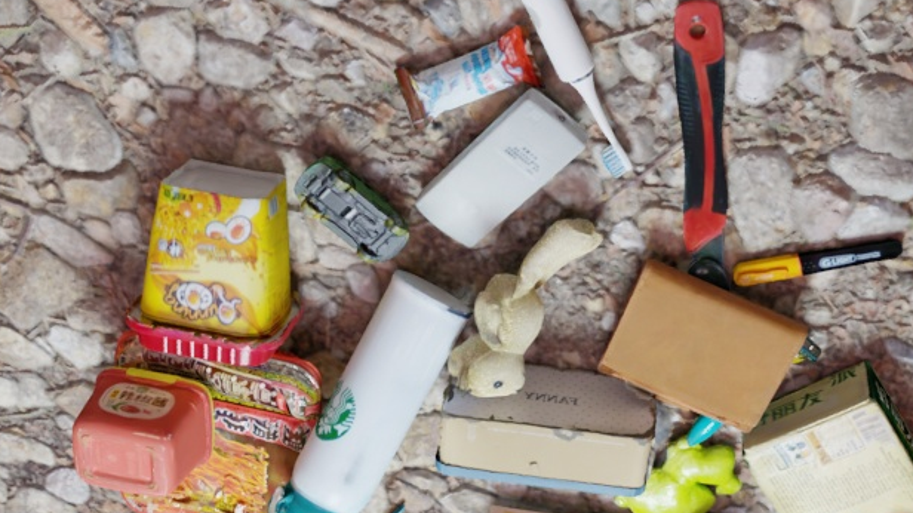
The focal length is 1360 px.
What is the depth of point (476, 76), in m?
0.93
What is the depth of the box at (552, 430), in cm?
106.9
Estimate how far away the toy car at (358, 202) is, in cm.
100.1
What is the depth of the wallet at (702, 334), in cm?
102.5
